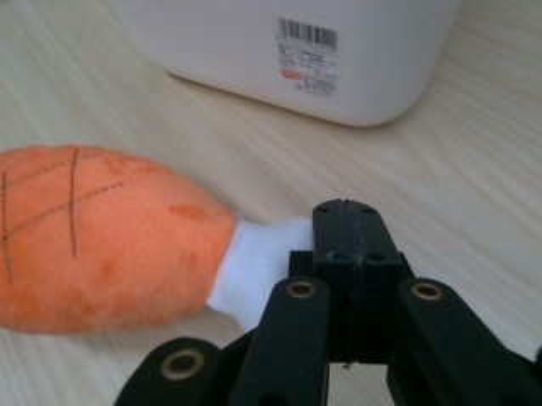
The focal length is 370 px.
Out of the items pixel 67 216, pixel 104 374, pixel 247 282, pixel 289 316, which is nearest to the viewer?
pixel 289 316

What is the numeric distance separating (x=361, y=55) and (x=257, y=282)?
0.099 meters

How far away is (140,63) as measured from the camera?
0.240 m

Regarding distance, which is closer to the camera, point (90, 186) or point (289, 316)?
point (289, 316)

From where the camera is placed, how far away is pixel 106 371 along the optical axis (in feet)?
0.504

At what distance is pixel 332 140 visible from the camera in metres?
0.194

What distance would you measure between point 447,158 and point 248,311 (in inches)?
5.19

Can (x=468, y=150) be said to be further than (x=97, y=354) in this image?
Yes

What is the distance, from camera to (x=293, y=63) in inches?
6.37

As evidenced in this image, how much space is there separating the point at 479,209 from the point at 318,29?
10.9 centimetres

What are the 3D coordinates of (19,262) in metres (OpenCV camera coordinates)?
(-0.080, 0.019, 0.126)

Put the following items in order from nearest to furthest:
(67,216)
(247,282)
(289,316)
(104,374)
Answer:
1. (289,316)
2. (247,282)
3. (67,216)
4. (104,374)

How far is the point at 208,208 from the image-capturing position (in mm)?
144

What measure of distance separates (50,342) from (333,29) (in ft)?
0.562

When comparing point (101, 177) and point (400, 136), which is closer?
point (101, 177)

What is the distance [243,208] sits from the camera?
181 millimetres

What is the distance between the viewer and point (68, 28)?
266 millimetres

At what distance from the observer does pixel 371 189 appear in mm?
177

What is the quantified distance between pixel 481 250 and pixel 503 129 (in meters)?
0.072

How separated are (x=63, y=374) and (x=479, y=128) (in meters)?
0.224

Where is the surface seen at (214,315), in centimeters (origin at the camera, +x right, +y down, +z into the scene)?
(-2.3, 4.7, 15.9)

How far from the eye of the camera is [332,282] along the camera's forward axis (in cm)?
7.6

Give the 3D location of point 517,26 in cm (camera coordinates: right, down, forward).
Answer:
(15.6, -11.2, 21.9)
